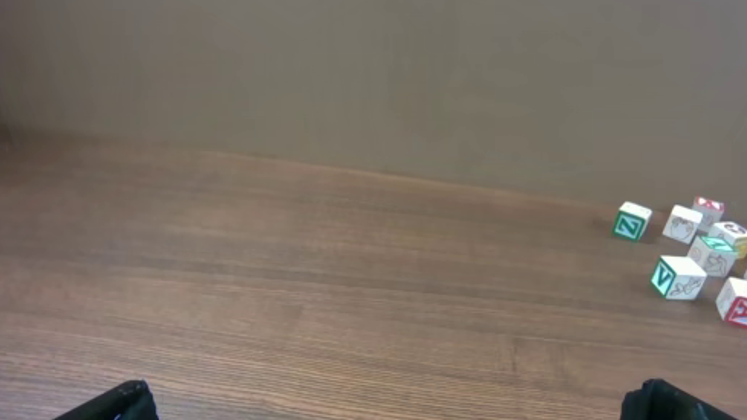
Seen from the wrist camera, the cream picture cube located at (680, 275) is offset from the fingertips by 24.9 cm right.
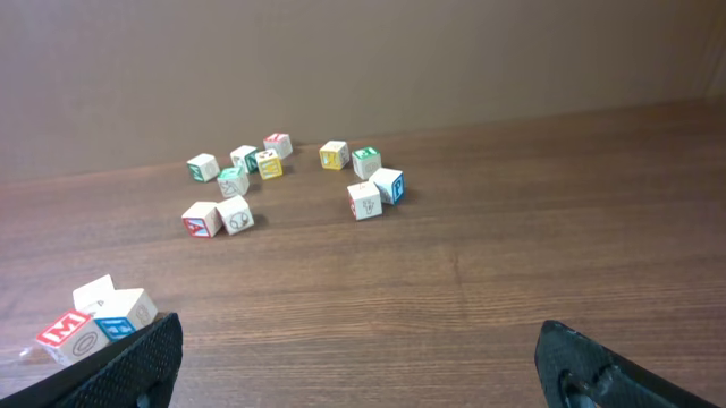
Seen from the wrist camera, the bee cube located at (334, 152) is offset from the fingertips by 3.8 cm left.
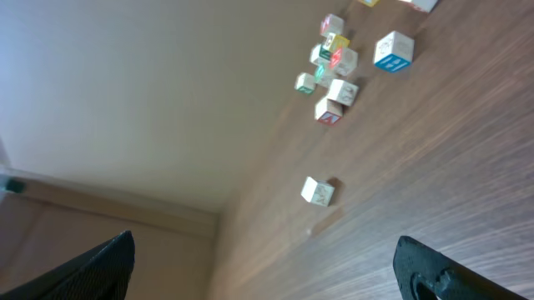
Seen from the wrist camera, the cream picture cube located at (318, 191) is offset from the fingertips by 7.3 cm right.
